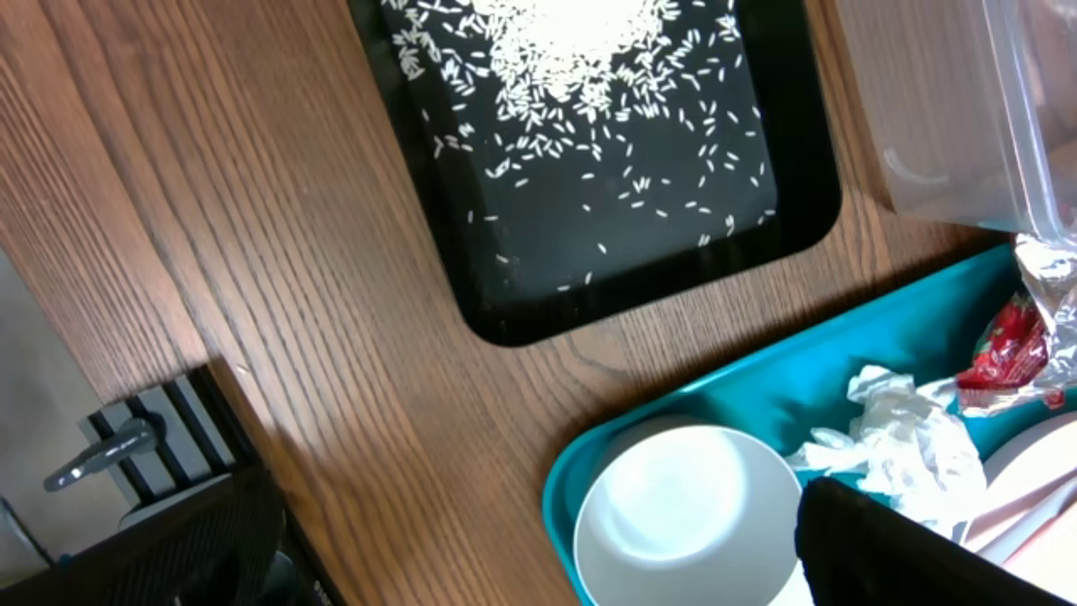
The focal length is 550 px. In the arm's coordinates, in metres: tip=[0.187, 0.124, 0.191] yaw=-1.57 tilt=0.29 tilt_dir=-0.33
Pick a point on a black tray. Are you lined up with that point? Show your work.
Black tray: pixel (522, 260)
Spot straight below the gripper: (502, 301)
Gap right in the image ≈ 0.011 m
Gap up in the image ≈ 0.022 m
Image right, in the arm's axes = (cos(yaw), sin(yaw)) = (cos(-1.57), sin(-1.57)) = (0.001, -1.000)
Image up, in the arm's axes = (-sin(yaw), cos(yaw)) = (1.000, 0.001)
Move = gap right * image right + gap up * image up = 0.011 * (0.001, -1.000) + 0.022 * (1.000, 0.001) = (0.022, -0.011) m
Goal = tip + move = (0.187, 0.124) + (0.022, -0.011) = (0.209, 0.113) m
Distance to move = sqrt(0.022^2 + (-0.011)^2) = 0.025 m
Lined up (within 0.02 m)? 0.025 >= 0.02, so no
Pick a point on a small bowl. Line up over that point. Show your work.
Small bowl: pixel (685, 524)
Spot straight below the gripper: (502, 301)
Gap right in the image ≈ 0.105 m
Gap up in the image ≈ -0.129 m
Image right, in the arm's axes = (cos(yaw), sin(yaw)) = (cos(-1.57), sin(-1.57)) = (0.001, -1.000)
Image up, in the arm's axes = (-sin(yaw), cos(yaw)) = (1.000, 0.001)
Move = gap right * image right + gap up * image up = 0.105 * (0.001, -1.000) + (-0.129) * (1.000, 0.001) = (-0.129, -0.105) m
Goal = tip + move = (0.187, 0.124) + (-0.129, -0.105) = (0.058, 0.019) m
Distance to move = sqrt((-0.129)^2 + (-0.105)^2) = 0.166 m
Lined up already (within 0.02 m)? 0.166 >= 0.02, so no
